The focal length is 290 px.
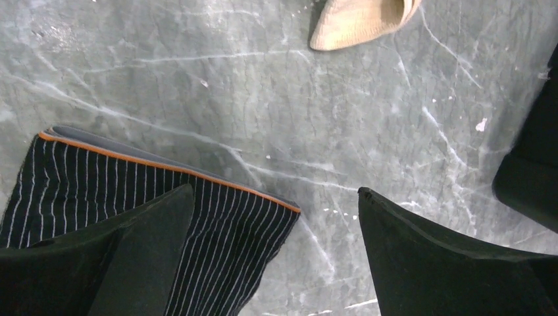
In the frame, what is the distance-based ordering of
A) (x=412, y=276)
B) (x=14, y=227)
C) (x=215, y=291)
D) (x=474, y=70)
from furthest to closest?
1. (x=474, y=70)
2. (x=215, y=291)
3. (x=14, y=227)
4. (x=412, y=276)

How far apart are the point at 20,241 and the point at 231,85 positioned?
138 millimetres

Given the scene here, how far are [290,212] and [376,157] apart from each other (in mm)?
81

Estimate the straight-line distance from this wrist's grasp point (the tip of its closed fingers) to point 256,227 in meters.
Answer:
0.05

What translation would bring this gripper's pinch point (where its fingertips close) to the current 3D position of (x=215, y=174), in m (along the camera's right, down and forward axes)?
(-0.039, -0.007, 0.038)

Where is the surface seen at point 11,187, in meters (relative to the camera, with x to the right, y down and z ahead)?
(-0.149, 0.017, 0.155)

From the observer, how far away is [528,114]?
0.847 ft

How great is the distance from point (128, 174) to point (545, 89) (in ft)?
1.09

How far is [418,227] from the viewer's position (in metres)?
0.09

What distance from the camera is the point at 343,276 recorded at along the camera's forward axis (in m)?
0.26

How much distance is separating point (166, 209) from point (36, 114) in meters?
0.10

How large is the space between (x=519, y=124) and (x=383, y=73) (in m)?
0.16

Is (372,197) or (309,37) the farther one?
(309,37)

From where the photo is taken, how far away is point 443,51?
20.8cm

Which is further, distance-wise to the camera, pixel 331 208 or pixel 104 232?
pixel 331 208

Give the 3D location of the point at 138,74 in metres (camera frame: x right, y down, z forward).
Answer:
(-0.079, -0.045, 0.155)

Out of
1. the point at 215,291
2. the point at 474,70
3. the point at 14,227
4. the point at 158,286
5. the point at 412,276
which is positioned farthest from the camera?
the point at 474,70

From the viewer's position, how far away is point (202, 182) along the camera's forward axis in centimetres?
16.8

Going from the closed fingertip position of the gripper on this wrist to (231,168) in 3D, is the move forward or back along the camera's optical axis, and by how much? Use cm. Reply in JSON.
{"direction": "forward", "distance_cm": 4.1}

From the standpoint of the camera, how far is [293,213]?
20.2 centimetres

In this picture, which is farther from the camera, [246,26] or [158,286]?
[246,26]

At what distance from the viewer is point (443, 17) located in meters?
0.20

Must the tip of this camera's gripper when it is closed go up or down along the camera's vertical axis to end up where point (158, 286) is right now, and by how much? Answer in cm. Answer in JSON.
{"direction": "down", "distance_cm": 3.1}

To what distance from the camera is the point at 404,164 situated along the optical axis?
23.4 cm

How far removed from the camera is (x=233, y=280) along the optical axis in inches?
7.75

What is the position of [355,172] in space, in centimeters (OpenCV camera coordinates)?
(5.5, 1.2, 22.2)

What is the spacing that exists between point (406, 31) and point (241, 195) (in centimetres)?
15.7
